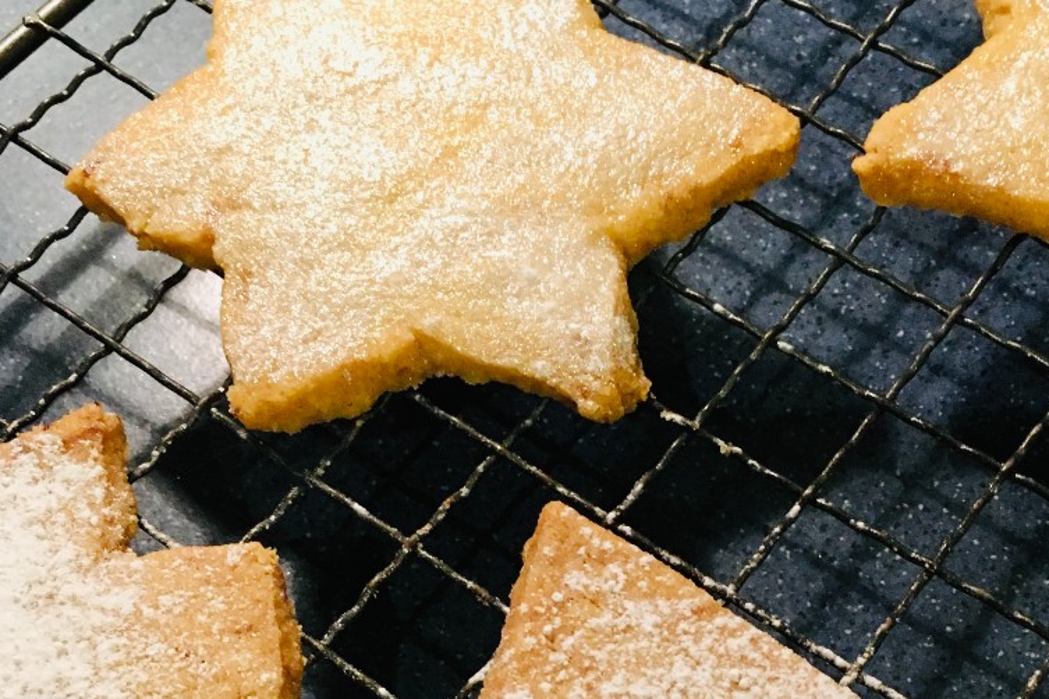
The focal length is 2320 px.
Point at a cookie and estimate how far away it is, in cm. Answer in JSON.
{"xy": [426, 180], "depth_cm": 24.9}
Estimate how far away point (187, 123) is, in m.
0.255
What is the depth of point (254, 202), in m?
0.250
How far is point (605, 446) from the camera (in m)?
0.262
